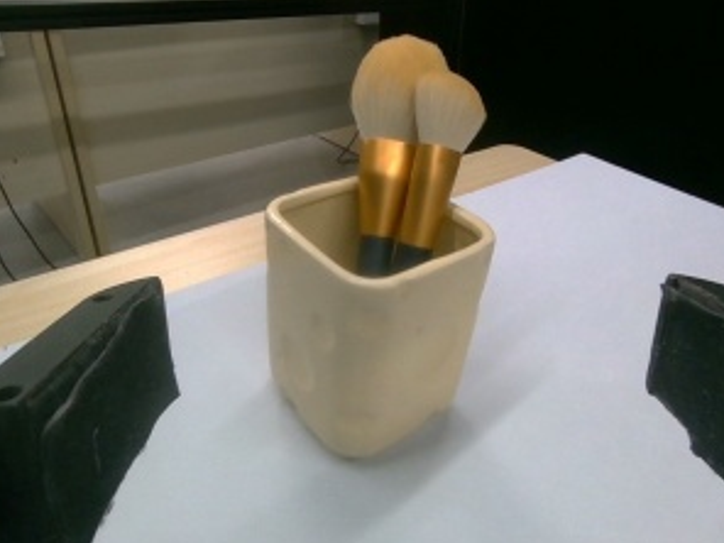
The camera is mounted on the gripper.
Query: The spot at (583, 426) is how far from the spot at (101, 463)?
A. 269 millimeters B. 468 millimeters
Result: A.
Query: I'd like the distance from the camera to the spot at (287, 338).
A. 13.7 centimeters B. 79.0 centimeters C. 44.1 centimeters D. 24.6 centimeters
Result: D.
